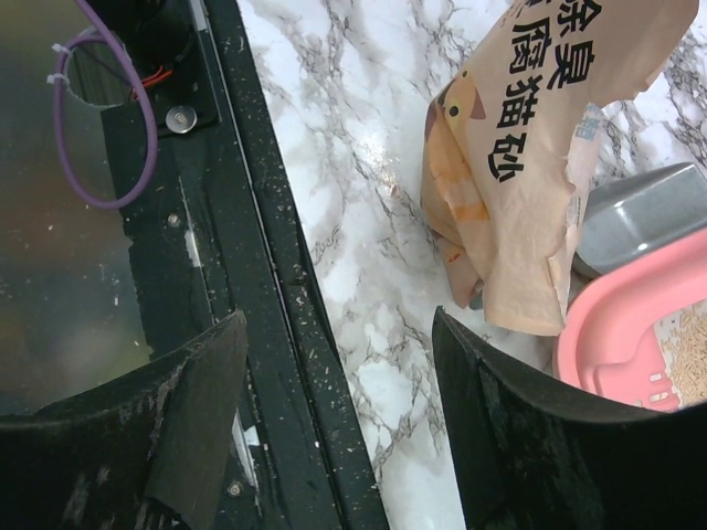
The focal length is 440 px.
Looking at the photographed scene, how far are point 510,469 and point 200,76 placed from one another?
457 mm

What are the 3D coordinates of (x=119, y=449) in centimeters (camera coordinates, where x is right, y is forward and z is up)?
(-3.8, 6.9, -2.9)

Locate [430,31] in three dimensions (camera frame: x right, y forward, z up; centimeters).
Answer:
(7.5, 43.5, 23.9)

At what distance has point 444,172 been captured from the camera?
0.307m

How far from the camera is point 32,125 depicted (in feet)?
1.393

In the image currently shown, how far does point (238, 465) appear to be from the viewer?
1.172 feet

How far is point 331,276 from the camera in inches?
15.31

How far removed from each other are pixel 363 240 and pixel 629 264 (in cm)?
20.8

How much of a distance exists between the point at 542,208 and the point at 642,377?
0.459ft

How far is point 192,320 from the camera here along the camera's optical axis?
1.254 feet

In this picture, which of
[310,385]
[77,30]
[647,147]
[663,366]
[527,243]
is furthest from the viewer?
[77,30]

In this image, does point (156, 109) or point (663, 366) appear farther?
point (156, 109)

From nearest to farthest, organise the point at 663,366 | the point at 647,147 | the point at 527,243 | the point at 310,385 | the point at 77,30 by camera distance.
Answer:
the point at 527,243
the point at 663,366
the point at 310,385
the point at 647,147
the point at 77,30

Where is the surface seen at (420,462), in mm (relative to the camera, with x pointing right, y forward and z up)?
(53, 355, -160)

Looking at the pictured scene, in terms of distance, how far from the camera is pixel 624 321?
27.4 cm

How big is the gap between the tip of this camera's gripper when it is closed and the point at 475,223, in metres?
0.161

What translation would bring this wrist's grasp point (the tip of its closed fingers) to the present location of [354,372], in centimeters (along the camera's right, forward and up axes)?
(0.4, 22.2, -7.0)

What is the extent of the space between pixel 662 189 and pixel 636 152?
0.168ft

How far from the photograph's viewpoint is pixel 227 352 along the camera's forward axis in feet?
0.408

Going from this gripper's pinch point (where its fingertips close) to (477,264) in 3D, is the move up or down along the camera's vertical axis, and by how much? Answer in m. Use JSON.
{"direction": "up", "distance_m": 0.022}

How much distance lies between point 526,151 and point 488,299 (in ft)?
0.282

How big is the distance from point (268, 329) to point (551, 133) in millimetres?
269

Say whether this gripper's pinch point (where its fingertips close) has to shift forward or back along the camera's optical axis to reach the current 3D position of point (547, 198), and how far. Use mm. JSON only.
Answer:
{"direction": "forward", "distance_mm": 81}

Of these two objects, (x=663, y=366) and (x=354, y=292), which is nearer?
(x=663, y=366)

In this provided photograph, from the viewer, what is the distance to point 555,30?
0.224m

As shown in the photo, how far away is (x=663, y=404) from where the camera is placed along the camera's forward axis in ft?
0.904
